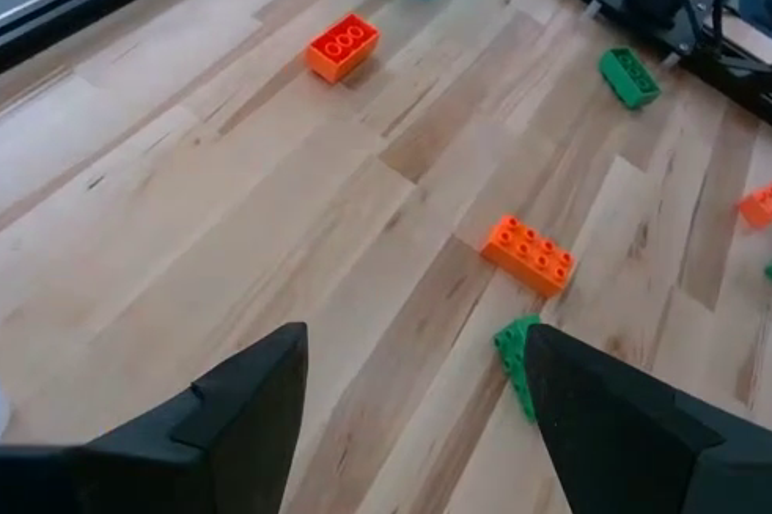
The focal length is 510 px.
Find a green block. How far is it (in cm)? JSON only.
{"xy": [629, 77], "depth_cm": 50.1}
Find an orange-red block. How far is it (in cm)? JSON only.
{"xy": [341, 46], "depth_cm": 41.3}
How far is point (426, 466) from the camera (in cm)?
30.3
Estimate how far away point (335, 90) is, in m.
0.42
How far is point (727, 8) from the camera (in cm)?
64.5
